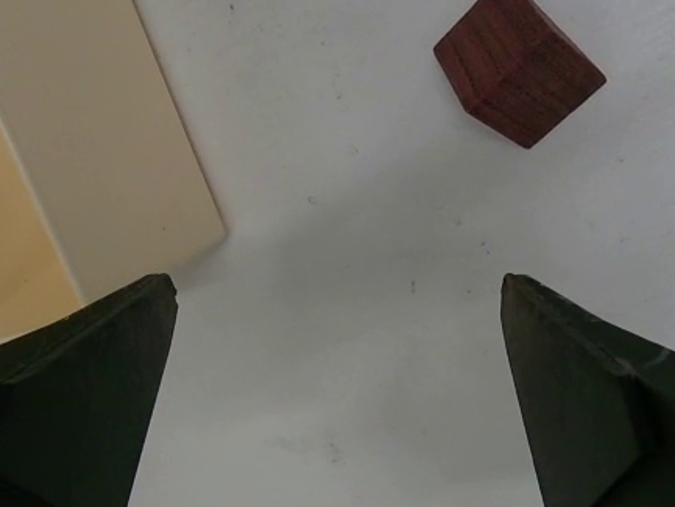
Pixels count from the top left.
In the frame, are the gripper jaws left or right of the pale rectangular wooden tray at <11, 103>?
right

Compared with the dark brown cube at <519, 61>, which side is the pale rectangular wooden tray at <11, 103> on in the image, left or right?
left

Advancing 0.06 m: do the gripper fingertips stop short of the pale rectangular wooden tray at <11, 103>?
No.

Moving the gripper 0.03 m ahead, are its fingertips carried past the dark brown cube at <519, 61>?
No.

